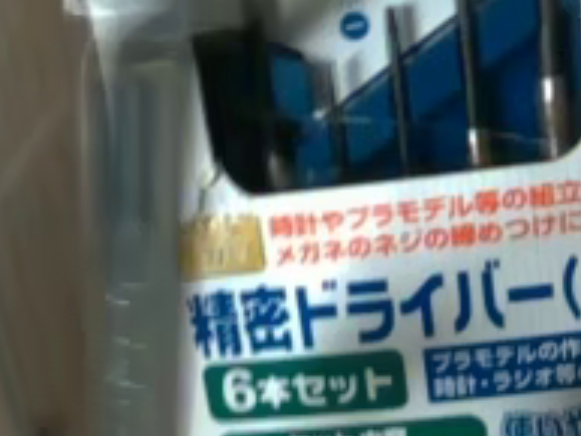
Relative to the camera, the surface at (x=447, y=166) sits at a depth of 13.4 centimetres.
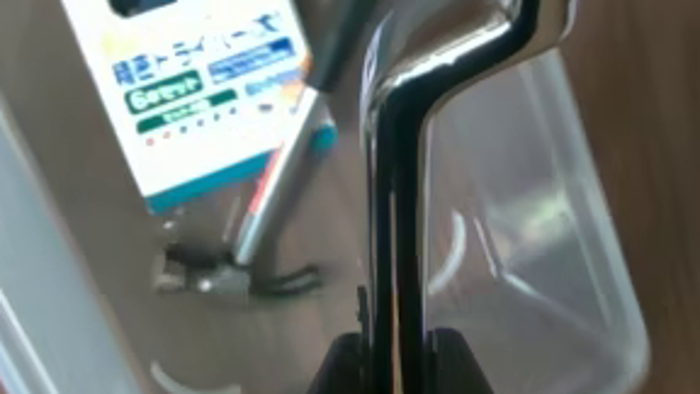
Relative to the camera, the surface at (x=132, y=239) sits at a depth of 32.4 centimetres.
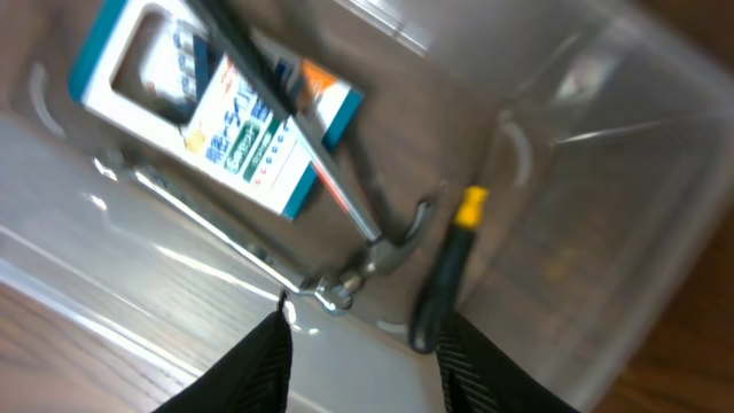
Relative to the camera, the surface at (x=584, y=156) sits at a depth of 22.6 centimetres.
